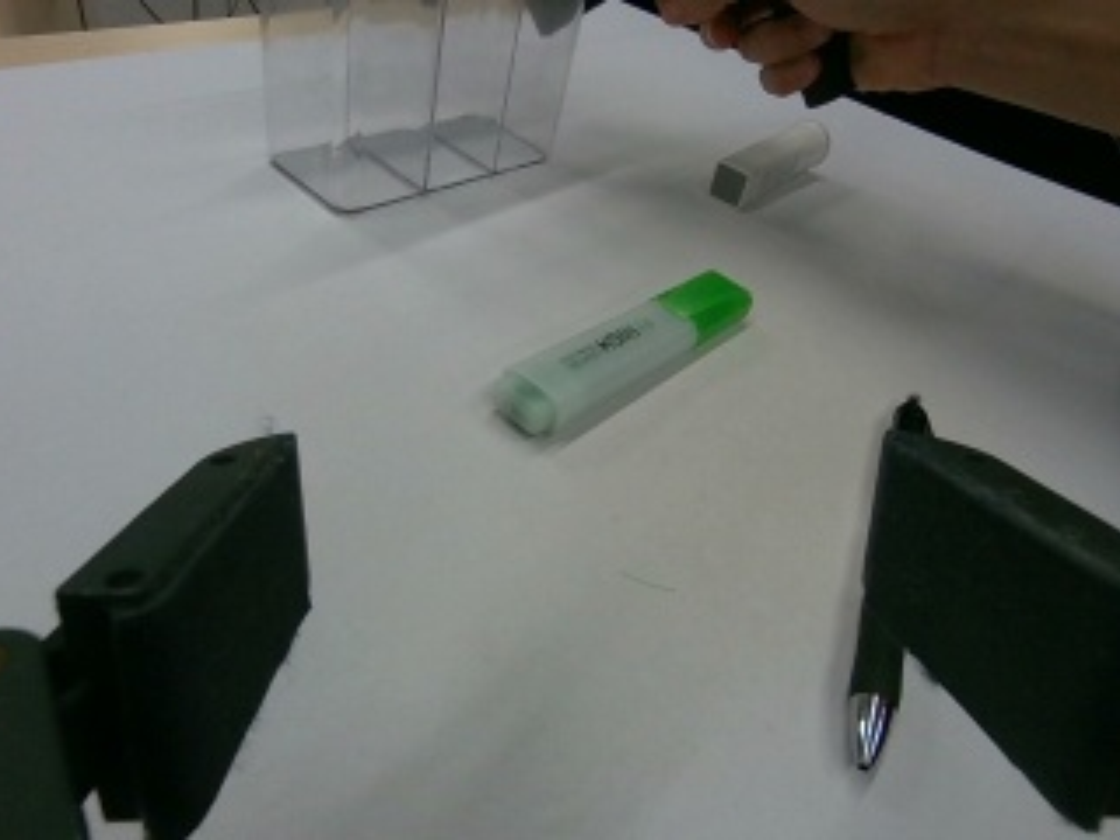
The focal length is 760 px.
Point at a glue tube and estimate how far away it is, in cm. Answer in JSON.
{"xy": [561, 383], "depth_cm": 23.1}
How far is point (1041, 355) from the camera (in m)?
0.324
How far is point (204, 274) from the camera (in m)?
0.265
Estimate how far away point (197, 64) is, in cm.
39.4
